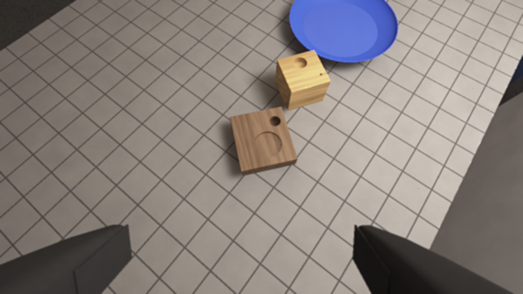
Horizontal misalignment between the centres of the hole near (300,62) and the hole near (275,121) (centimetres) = 9
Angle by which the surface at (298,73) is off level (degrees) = 0
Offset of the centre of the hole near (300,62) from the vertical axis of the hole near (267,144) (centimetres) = 13
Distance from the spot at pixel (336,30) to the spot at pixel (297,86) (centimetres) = 18
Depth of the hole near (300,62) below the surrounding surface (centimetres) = 1
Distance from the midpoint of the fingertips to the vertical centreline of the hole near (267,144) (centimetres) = 14
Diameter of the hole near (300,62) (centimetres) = 2
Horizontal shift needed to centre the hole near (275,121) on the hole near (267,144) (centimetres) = 4
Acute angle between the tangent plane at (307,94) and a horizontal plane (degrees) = 90
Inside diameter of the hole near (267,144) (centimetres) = 4
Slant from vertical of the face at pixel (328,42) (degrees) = 90
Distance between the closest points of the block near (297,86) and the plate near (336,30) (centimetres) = 2
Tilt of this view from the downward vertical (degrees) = 22
